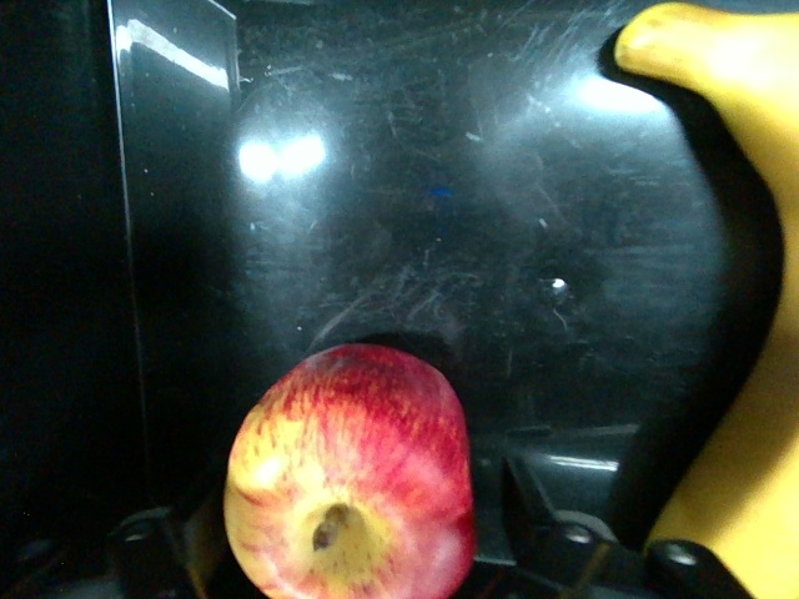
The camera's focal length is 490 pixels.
**Question:** the move, not forward, that aims the claw at the apple at (351, 482)?
(A) left: 0.001 m and down: 0.027 m (B) left: 0.001 m and up: 0.027 m
**Answer:** B

**Question:** up or down in the cam view to aim at the banana at (773, 389)
(A) down (B) up
**Answer:** B

**Question:** How far left/right must the TCP travel to sit in line with the banana at (773, 389)?
(A) left: 0.116 m (B) right: 0.116 m
**Answer:** B

